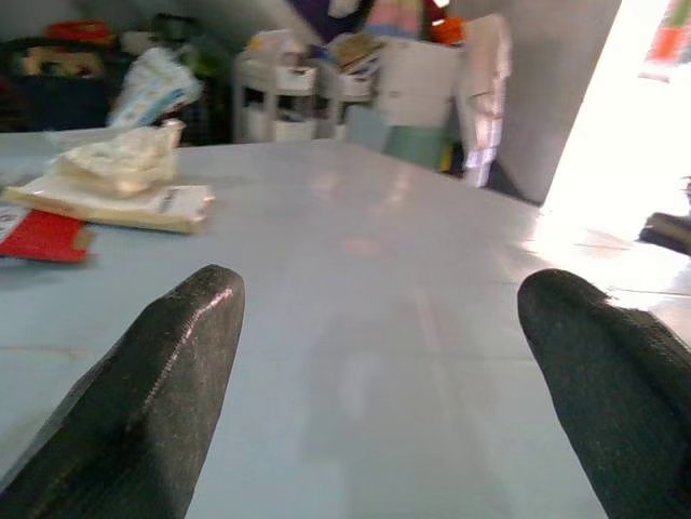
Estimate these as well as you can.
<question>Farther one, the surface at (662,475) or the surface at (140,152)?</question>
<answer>the surface at (140,152)</answer>
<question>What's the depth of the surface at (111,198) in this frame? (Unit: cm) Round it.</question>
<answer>approx. 42 cm</answer>
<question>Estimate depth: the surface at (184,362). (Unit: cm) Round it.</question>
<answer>approx. 7 cm</answer>
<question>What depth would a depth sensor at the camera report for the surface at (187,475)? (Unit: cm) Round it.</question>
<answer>approx. 7 cm</answer>
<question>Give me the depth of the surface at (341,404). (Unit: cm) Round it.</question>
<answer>approx. 25 cm</answer>
